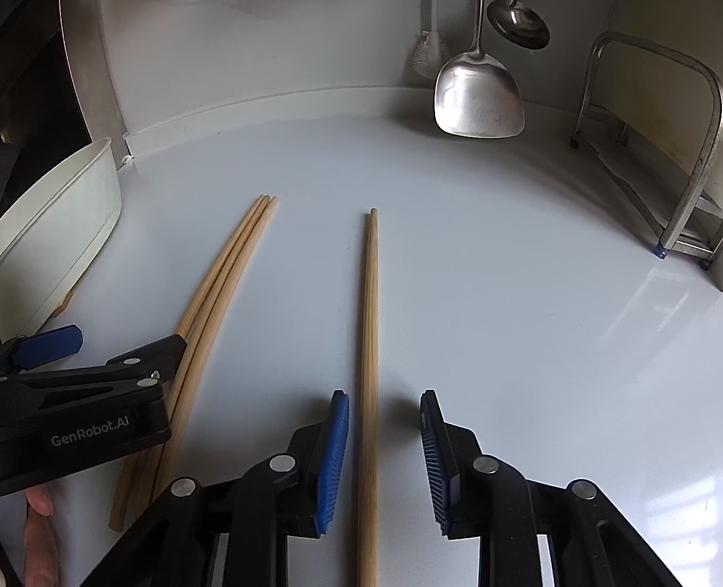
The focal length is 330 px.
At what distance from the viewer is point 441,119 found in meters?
0.292

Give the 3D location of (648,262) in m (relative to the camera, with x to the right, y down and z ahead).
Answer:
(0.216, -0.031, 0.178)

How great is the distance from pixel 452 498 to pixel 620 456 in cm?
10.0

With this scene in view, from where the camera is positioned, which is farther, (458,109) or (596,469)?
(458,109)

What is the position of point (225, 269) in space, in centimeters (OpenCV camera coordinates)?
(-8.2, -1.6, 18.7)

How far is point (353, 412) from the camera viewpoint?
127mm

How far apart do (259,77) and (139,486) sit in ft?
1.476

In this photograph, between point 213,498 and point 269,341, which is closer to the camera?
point 213,498

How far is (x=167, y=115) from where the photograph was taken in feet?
1.275

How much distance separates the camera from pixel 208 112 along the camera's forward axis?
380 mm

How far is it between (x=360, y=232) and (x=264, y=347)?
96 millimetres

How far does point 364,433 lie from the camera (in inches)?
4.68

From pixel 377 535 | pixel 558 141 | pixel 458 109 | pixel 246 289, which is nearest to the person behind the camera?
pixel 377 535

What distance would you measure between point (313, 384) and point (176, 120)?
0.474 meters

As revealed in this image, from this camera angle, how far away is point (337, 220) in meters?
0.216

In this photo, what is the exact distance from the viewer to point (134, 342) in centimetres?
16.0

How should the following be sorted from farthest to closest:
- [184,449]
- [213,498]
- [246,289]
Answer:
1. [246,289]
2. [184,449]
3. [213,498]

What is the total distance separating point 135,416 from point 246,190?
221mm

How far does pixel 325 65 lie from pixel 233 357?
0.372 meters

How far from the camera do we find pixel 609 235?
0.199 meters

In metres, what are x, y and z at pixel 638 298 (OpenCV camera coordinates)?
(0.178, -0.003, 0.156)

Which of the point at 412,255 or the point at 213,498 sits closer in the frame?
the point at 213,498

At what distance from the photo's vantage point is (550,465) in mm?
102
